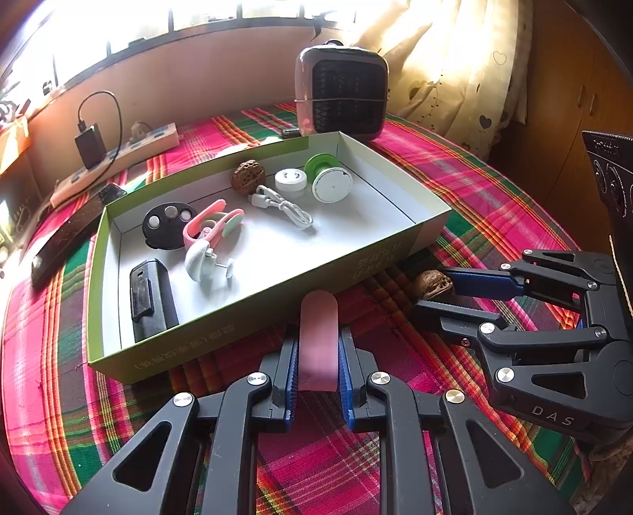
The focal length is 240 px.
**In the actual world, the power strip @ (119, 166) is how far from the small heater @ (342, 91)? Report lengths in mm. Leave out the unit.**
339

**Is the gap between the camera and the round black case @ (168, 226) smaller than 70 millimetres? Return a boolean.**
False

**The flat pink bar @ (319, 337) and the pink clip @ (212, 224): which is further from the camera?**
pink clip

